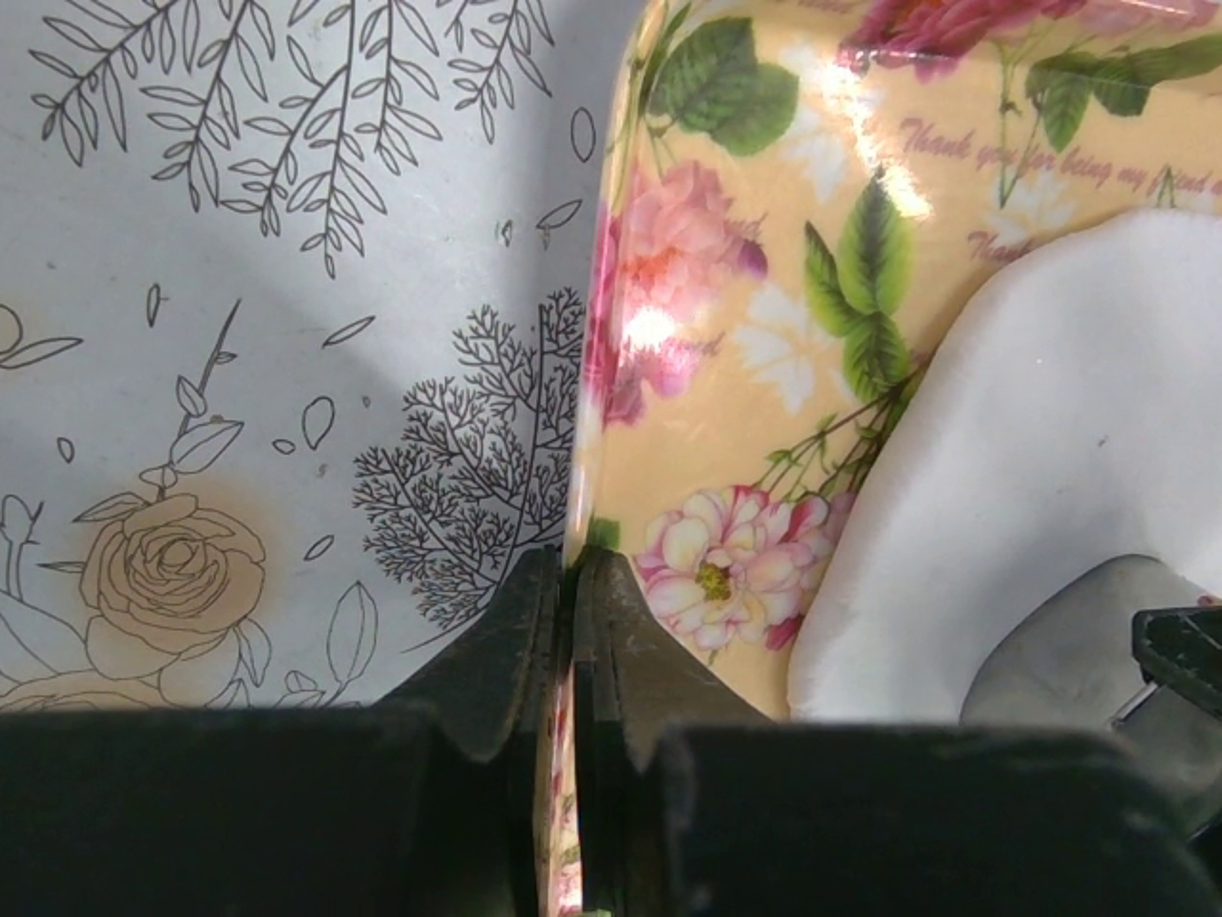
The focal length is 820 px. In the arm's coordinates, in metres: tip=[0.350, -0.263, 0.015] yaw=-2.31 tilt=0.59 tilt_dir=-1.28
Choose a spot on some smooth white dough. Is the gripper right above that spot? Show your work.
Smooth white dough: at (1079, 438)
Going straight down, the gripper lands at: (569, 564)
Error right in the image ≈ 0.103 m
Error up in the image ≈ 0.018 m
Image right, in the arm's axes = (cos(yaw), sin(yaw)) = (cos(-2.31), sin(-2.31)) = (-0.674, -0.739)
Image up, in the arm's axes = (-sin(yaw), cos(yaw)) = (0.739, -0.674)
Move = error right × image right + error up × image up = 0.103 × (-0.674, -0.739) + 0.018 × (0.739, -0.674) = (-0.056, -0.088) m
Goal = tip + move = (0.350, -0.263) + (-0.056, -0.088) = (0.294, -0.351) m
Length of the move = √((-0.056)² + (-0.088)²) = 0.104 m
Lined up (within 0.02 m)? 0.104 ≥ 0.02, so no
